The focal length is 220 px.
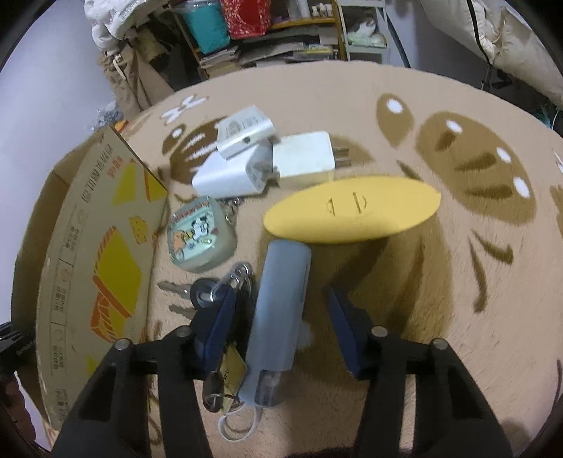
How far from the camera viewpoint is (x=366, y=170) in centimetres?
17.1

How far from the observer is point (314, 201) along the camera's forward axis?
16.4 cm

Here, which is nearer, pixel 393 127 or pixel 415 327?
pixel 415 327

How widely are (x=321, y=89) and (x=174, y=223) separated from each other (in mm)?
244

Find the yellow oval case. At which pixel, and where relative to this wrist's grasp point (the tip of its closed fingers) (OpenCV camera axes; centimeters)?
(352, 215), offset (5.0, -5.0, 2.0)

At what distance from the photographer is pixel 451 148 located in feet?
0.505

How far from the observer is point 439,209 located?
13.8 centimetres

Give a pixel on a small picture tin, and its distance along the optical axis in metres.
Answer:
(199, 240), 0.151 metres

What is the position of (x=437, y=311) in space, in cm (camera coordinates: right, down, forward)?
(10.6, 5.2, 11.1)

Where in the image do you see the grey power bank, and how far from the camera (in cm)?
(282, 310), 12.2 cm

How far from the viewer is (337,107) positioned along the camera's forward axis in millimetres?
215

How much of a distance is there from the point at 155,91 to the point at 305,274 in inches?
46.54

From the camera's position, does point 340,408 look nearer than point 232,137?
Yes

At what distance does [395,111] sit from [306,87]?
12.8cm

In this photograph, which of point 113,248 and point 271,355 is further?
point 113,248

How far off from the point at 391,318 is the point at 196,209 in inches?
6.45

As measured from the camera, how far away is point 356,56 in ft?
2.282

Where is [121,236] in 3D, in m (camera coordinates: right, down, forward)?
(-0.132, 0.002, 0.145)

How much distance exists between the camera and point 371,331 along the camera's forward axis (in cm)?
7.4

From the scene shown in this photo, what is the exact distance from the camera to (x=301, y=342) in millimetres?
129

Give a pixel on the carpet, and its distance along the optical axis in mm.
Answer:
(440, 268), 122 mm
